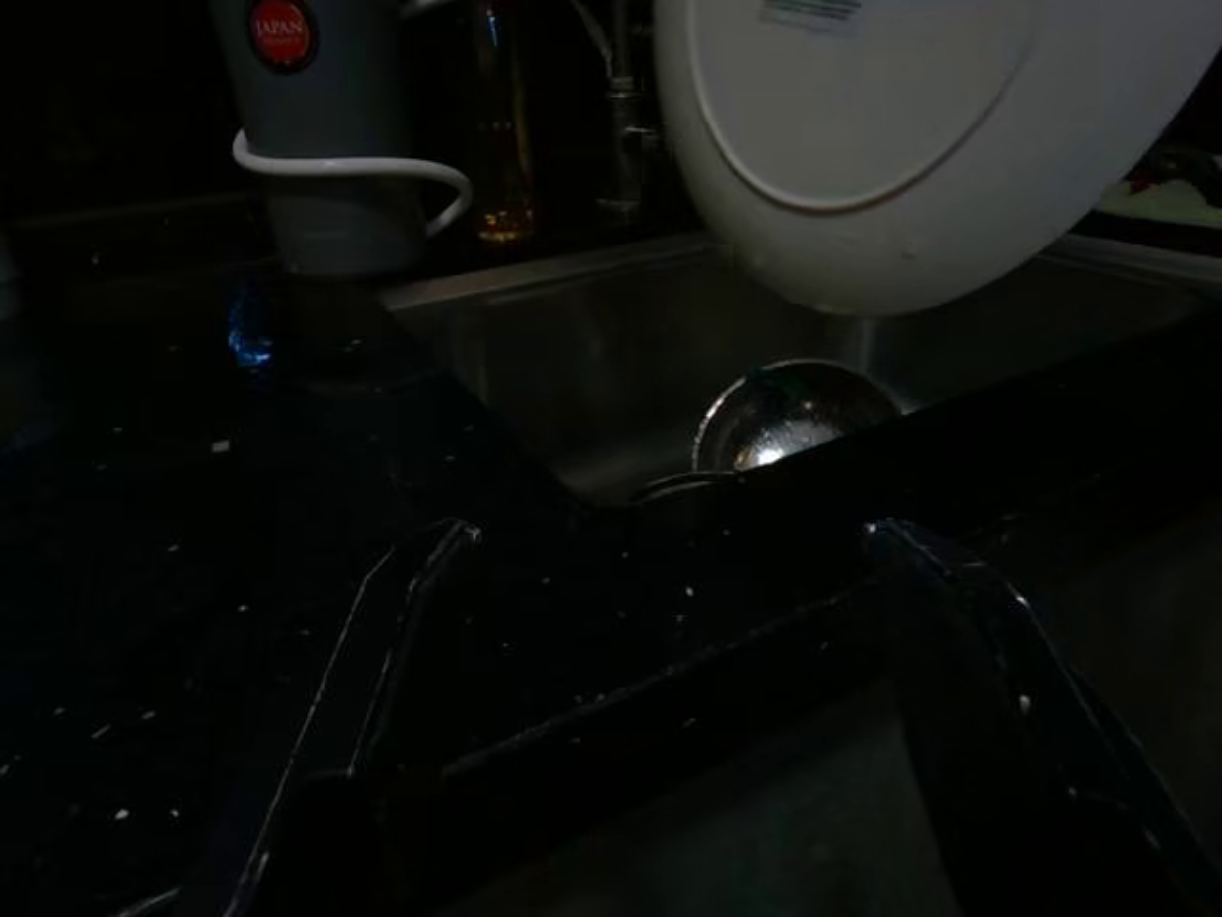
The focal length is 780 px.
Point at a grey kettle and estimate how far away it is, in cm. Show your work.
Position in the image: (327, 134)
Endpoints: (237, 162), (405, 98)
Size in pixels = sqrt((405 - 237)^2 + (162 - 98)^2) = 180 px
Physical size: about 12.1 cm
Depth = focal length * physical size / size in pixels = 780 * 12.1 / 180 = 52.4 cm
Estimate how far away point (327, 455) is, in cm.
29.3
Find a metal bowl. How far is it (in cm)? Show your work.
Position in the image: (787, 419)
Endpoints: (693, 441), (869, 378)
Size in pixels = sqrt((869 - 693)^2 + (441 - 378)^2) = 187 px
Physical size: about 14.7 cm
Depth = focal length * physical size / size in pixels = 780 * 14.7 / 187 = 61.3 cm
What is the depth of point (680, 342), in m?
0.694
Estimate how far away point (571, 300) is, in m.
0.633
